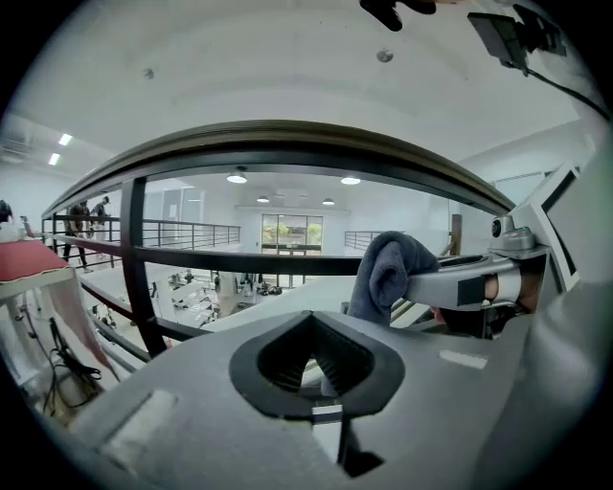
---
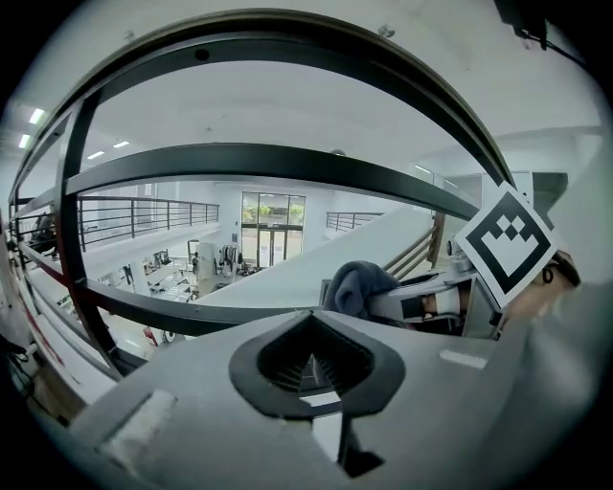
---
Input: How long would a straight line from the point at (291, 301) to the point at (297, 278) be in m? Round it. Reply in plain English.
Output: I get 0.4 m.
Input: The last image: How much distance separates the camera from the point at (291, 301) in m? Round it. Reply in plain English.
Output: The point at (291, 301) sits about 1.8 m away.
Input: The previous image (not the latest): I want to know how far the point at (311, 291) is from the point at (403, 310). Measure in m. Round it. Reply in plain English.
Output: It comes to 1.5 m.
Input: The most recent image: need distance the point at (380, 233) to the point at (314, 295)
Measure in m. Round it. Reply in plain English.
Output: 1.2 m
